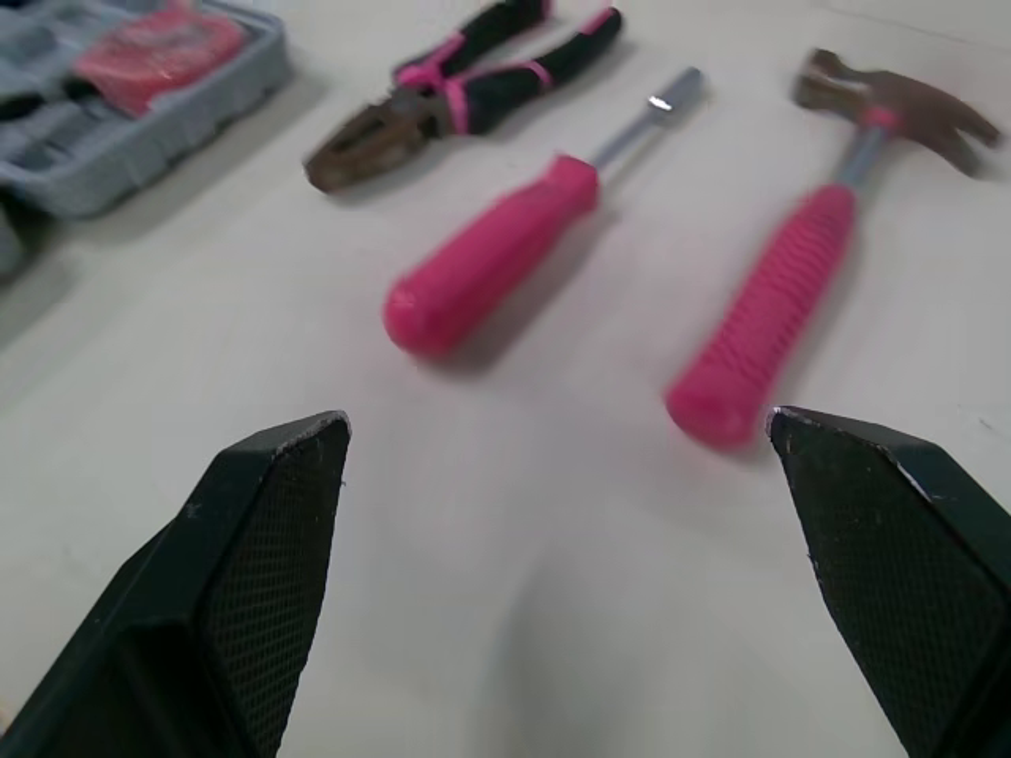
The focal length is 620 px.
Query: If a spotlight crossed the photo starting at the left edge, would it light the pink tape measure before or after lighting the centre?
Result: Before.
Query: Would someone who claims the pink tape measure lies right of the image centre be mistaken?
Result: Yes.
